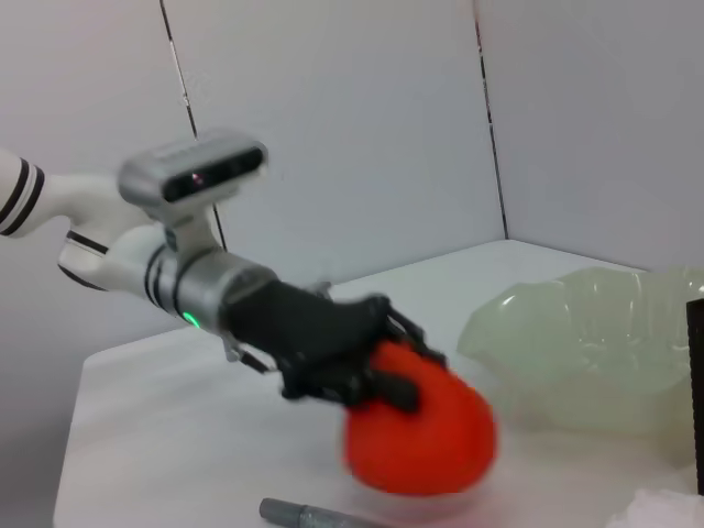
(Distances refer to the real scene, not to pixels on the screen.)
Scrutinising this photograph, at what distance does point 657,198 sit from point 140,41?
612 mm

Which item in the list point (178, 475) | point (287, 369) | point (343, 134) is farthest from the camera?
point (343, 134)

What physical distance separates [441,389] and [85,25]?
0.656 metres

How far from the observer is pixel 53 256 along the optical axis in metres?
0.813

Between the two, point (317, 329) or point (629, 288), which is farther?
point (629, 288)

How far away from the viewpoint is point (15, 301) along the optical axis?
2.625ft

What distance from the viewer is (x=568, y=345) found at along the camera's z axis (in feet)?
1.793

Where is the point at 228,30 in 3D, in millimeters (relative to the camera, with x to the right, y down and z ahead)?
(-163, -292, 833)

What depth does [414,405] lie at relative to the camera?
35.2 cm

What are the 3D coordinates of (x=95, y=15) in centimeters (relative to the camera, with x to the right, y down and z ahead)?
(-30.7, -29.1, 78.3)

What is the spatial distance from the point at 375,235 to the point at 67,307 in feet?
1.342

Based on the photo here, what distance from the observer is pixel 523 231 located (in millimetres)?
954

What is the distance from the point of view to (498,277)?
81.3 cm

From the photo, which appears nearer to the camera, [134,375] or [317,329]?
[317,329]

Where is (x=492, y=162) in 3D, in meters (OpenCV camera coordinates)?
(0.192, -0.149, 0.965)

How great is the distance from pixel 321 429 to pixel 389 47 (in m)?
0.569

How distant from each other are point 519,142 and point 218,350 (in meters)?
0.482

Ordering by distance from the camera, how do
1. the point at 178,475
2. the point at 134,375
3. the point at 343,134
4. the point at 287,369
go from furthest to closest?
the point at 343,134 > the point at 134,375 > the point at 178,475 > the point at 287,369

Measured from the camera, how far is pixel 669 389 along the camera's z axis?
37.9 centimetres

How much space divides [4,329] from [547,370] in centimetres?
63.2

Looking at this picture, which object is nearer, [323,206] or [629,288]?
[629,288]

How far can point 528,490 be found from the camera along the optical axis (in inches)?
15.37

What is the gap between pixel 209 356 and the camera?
28.54 inches
